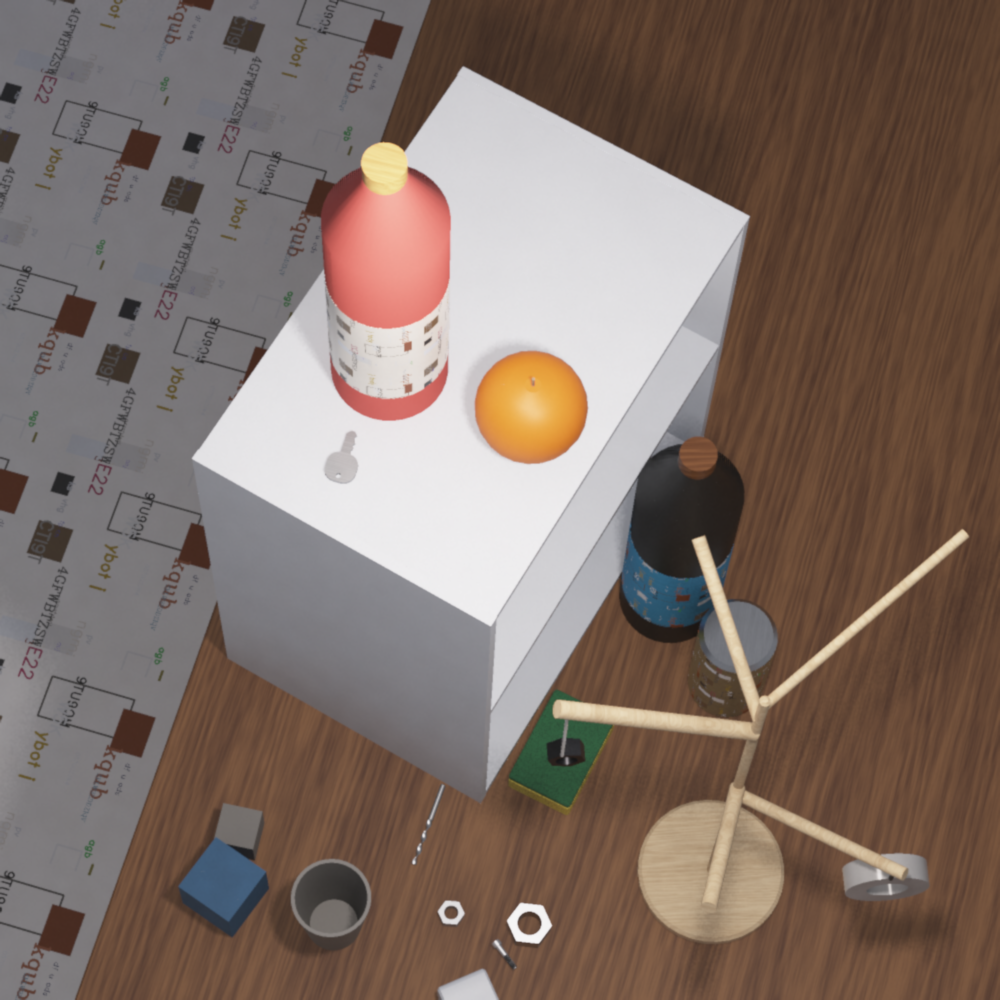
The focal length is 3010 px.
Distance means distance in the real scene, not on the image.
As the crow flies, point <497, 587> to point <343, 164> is 1.55 m.
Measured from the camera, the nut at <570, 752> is 2.23 m away.
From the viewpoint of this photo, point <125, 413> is 3.51 m away.
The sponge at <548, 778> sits 2.55 m from the camera.
